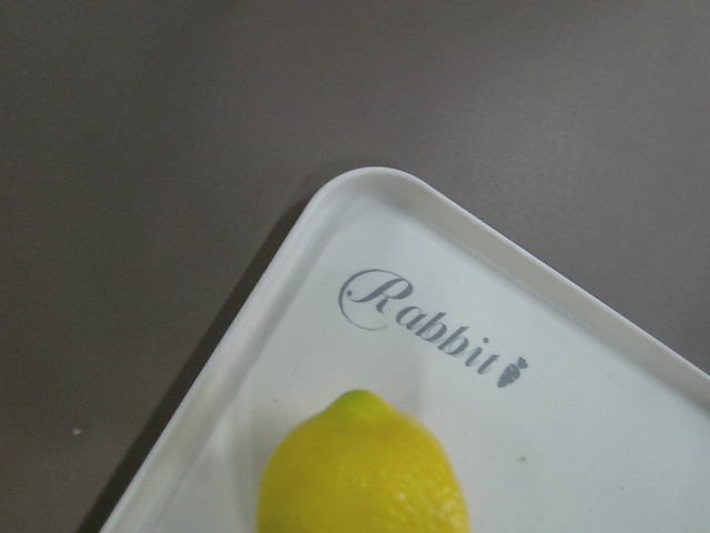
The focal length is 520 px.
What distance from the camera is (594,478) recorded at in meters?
0.226

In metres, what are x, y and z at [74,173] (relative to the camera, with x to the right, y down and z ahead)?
(-0.103, -0.035, 0.189)

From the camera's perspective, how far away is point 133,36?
0.666ft

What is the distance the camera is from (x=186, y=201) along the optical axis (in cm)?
19.9

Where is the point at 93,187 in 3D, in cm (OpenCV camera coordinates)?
(-9.7, -3.0, 19.0)

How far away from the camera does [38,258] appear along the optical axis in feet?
0.595

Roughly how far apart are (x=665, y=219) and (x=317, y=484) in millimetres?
218

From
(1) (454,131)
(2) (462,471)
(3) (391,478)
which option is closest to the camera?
(3) (391,478)

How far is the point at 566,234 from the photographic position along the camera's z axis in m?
0.245

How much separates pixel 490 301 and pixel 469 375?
3.4cm

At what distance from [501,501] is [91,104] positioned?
0.225 meters

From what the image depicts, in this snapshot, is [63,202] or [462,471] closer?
[63,202]

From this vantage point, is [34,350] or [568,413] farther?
[568,413]

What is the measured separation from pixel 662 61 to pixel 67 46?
0.956 ft

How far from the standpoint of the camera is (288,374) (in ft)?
0.649

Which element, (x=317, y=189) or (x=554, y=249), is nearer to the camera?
(x=317, y=189)

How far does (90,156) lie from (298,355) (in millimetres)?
108

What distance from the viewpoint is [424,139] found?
232 mm

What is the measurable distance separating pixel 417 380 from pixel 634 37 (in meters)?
0.221

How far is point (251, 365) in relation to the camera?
19.5 centimetres

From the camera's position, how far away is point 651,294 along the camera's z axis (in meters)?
0.253

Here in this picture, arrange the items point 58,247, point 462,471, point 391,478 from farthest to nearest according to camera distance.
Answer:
point 462,471, point 58,247, point 391,478

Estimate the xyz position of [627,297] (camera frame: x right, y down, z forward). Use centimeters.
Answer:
(13.1, 1.3, 24.9)
